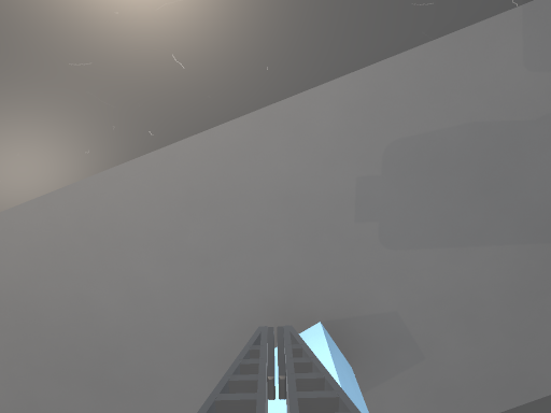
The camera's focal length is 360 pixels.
- Give the depth of the spot at [151, 395] relative to the camera. Use cm. Tell me briefly.
- Depth: 22 cm.
- Along the viewing direction, how far away is the spot at [516, 384] (cm)? Answer in a sentence.
- It's roughly 24 cm from the lens.
- Would you say the spot at [282, 409] is behind the spot at [474, 283], depth-wise, from the camera's view?
- no
- Checking: how far is the spot at [548, 223] from my camera right now (cm)? Tell me briefly.
- Roughly 21 cm.
- Where along the depth axis is the spot at [72, 60], counting from the camera (cm)? Tell me briefly.
- 17 cm or so.
- How far does the spot at [96, 80] lie from the point of view of this shot (cm)? Answer in a sentence.
- The spot at [96, 80] sits about 18 cm away.
